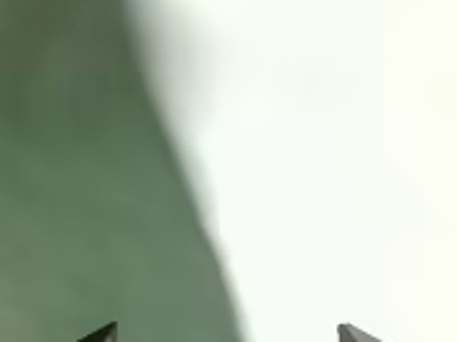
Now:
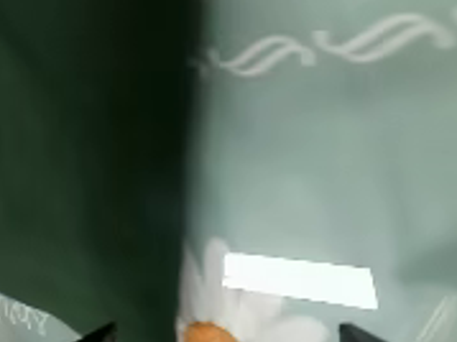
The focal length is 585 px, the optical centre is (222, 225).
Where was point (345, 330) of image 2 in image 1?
on the gripper
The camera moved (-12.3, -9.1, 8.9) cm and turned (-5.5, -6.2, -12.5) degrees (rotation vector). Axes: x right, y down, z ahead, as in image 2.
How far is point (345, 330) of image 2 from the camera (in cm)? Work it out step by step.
In image 1: it moves with the camera, so can't triangulate
Depth by eye: about 18.9 cm
